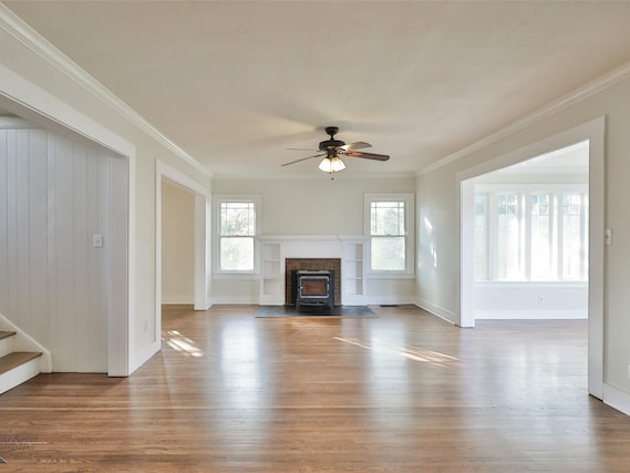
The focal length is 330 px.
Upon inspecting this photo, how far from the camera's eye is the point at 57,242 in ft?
10.5

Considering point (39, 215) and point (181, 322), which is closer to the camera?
point (39, 215)

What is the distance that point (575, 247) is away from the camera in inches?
225

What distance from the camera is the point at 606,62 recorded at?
7.98 ft

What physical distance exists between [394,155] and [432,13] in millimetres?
3399

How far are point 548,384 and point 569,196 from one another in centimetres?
403

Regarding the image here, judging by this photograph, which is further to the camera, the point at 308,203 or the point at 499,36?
the point at 308,203

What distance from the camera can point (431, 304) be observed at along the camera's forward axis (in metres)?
6.00

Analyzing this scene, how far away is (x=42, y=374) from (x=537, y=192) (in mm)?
7276

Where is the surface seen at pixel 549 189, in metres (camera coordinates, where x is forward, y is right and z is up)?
(5.70, 4.02, 0.80)

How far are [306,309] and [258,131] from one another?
3.52 metres

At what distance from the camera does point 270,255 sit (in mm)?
6671

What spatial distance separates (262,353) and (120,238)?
6.50 ft

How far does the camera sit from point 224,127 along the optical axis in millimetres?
3753

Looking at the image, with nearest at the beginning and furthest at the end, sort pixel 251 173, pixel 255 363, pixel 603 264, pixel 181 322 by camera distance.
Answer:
1. pixel 603 264
2. pixel 255 363
3. pixel 181 322
4. pixel 251 173

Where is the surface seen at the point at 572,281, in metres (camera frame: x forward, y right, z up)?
(5.65, 4.37, -0.77)

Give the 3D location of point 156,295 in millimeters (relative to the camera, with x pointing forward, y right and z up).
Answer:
(3841, -1876, -694)

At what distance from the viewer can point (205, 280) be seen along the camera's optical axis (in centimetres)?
620

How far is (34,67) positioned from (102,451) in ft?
8.15

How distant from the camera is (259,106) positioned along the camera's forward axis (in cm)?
312

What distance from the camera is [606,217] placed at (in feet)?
8.91

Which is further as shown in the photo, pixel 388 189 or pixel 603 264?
pixel 388 189

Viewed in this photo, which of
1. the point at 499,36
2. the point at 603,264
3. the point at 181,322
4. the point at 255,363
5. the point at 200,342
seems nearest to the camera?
the point at 499,36
